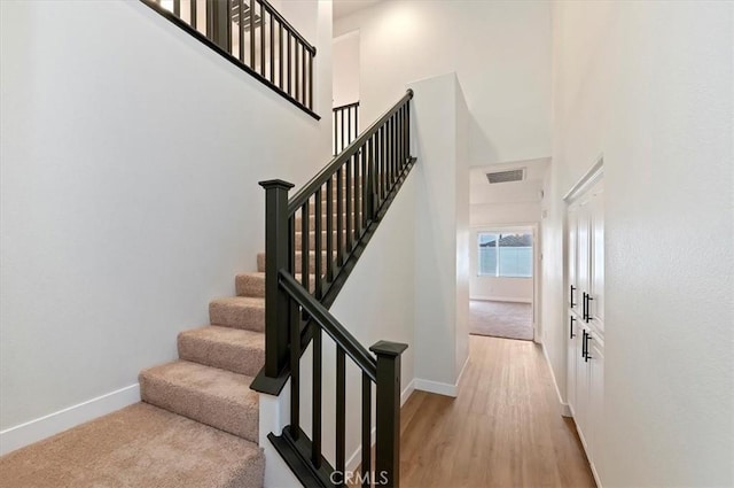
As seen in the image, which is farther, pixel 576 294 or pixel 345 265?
pixel 576 294

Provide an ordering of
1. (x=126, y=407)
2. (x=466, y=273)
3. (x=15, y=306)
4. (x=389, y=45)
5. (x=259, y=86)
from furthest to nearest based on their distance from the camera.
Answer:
(x=389, y=45) > (x=466, y=273) > (x=259, y=86) > (x=126, y=407) > (x=15, y=306)

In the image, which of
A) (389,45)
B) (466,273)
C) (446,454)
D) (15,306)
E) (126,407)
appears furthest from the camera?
(389,45)

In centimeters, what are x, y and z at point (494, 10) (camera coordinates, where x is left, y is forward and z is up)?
(-179, 438, 326)

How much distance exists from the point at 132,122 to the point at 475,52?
440cm

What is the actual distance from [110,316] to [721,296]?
8.99 feet

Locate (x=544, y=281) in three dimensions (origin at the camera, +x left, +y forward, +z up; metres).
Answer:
(-2.72, 4.79, -0.58)

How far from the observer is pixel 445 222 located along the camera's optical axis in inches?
135

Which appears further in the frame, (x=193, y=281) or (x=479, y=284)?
(x=479, y=284)

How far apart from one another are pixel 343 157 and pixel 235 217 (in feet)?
4.18

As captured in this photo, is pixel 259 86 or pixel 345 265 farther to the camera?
pixel 259 86

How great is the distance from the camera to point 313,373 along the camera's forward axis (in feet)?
4.87

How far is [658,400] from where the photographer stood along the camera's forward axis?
3.75 ft

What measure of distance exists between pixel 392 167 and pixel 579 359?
2.34 metres

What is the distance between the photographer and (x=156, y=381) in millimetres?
1928

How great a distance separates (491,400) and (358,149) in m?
2.81

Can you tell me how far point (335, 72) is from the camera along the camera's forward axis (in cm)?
702

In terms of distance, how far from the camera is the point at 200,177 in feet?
8.09

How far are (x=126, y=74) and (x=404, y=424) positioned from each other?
11.1ft

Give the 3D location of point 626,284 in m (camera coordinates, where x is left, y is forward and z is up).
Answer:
(-1.22, 1.47, -0.19)

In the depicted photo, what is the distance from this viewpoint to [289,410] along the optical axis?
1566 millimetres

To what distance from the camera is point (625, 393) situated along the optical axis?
148 centimetres

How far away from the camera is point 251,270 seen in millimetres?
2949
